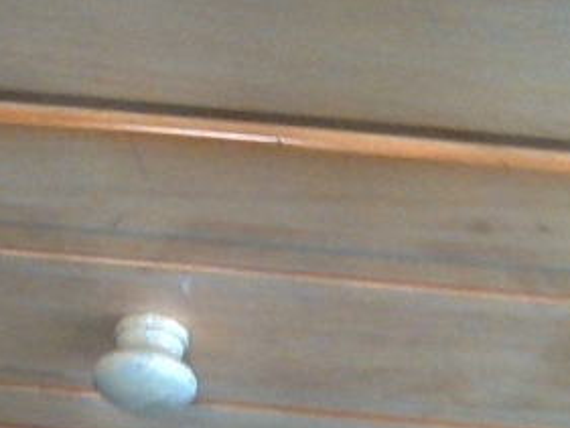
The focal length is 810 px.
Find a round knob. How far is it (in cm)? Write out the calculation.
Pixel: (145, 380)
Edge pixels: (134, 317), (151, 413)
Span in pixels = sqrt((151 - 134)**2 + (413 - 317)**2) = 97 px
Real span ~ 2.3 cm
Depth = focal length * real span / span in pixels = 810 * 2.3 / 97 = 19.2 cm
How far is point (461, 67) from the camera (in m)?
0.122
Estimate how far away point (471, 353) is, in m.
0.194
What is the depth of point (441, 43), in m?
0.118
